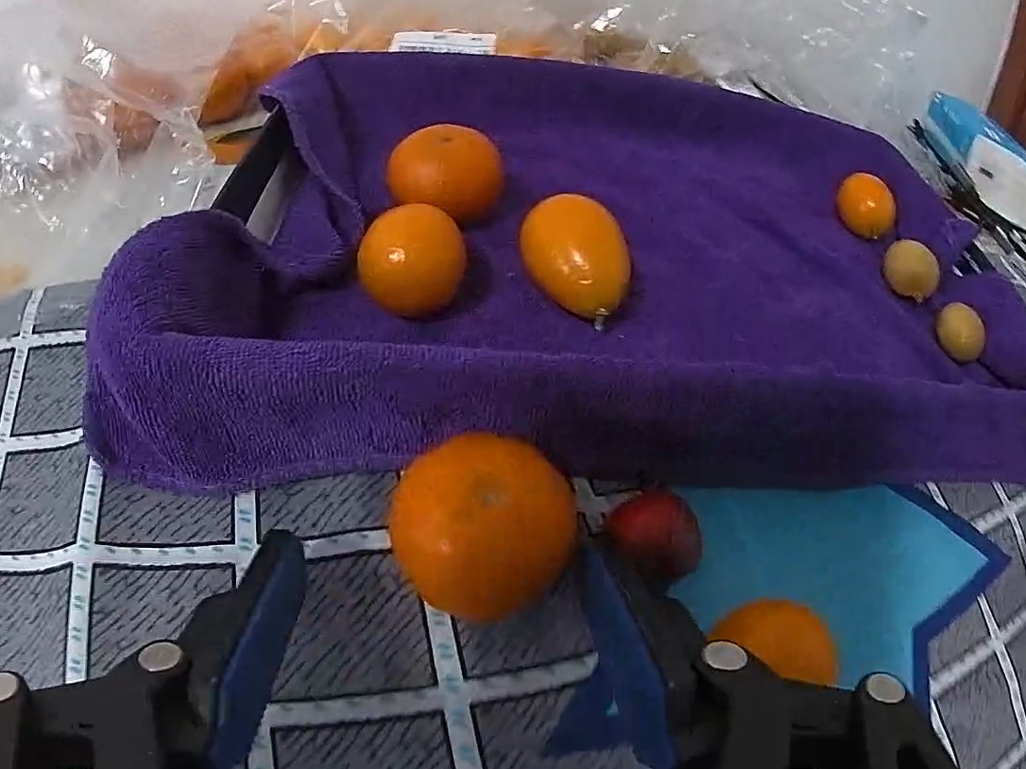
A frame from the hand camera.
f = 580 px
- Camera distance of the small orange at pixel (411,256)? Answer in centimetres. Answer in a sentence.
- Relative to the camera, the small orange at pixel (411,256) sits at a depth of 15.5 centimetres.
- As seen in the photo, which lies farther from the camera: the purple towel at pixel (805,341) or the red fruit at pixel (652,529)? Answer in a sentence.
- Ranking the purple towel at pixel (805,341) and the red fruit at pixel (652,529) by depth, the farther comes out as the purple towel.
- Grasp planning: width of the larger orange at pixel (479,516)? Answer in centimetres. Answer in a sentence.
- A gripper closing on the larger orange at pixel (479,516) needs an opening of about 3.7 centimetres.
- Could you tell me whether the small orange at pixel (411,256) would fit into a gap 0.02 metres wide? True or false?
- False.
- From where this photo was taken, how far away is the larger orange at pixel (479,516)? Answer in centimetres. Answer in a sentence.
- The depth of the larger orange at pixel (479,516) is 10.7 centimetres.
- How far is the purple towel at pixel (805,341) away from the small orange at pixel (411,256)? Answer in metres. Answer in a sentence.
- The distance of the purple towel at pixel (805,341) from the small orange at pixel (411,256) is about 0.137 metres.
